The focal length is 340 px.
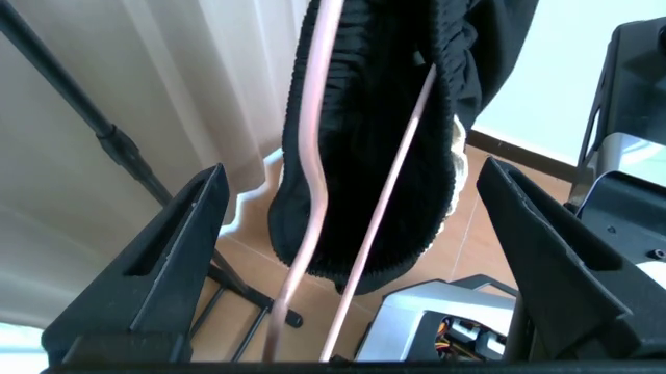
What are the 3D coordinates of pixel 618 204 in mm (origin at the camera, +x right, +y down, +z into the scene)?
(280, 15, 321)

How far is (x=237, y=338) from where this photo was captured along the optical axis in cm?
110.5

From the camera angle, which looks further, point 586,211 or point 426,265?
point 426,265

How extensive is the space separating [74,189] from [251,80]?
0.531 metres

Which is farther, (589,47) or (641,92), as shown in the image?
(589,47)

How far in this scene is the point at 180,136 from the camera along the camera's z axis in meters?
0.844

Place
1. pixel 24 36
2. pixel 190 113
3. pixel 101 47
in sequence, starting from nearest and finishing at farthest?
1. pixel 24 36
2. pixel 101 47
3. pixel 190 113

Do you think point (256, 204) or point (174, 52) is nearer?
point (174, 52)

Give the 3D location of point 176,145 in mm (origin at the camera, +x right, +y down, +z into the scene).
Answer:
(-384, -108, 851)

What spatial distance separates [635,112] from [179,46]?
76.4 centimetres

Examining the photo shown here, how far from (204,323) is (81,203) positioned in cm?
61.9

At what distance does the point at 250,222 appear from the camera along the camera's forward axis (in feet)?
4.391

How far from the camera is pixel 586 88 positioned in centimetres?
117.9

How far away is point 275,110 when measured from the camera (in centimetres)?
119.9

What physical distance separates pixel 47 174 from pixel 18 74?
0.599ft

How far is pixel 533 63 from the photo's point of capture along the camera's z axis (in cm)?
119.6

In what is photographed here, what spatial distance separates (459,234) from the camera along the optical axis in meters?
1.333

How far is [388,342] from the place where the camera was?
0.846 meters

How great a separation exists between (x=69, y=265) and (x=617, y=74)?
100.8cm

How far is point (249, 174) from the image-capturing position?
1.278m

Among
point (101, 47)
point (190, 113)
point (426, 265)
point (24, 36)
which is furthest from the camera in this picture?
point (426, 265)

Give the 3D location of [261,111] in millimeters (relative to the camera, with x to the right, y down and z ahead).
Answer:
(-223, -256, 1125)

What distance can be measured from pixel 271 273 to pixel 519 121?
1186 millimetres
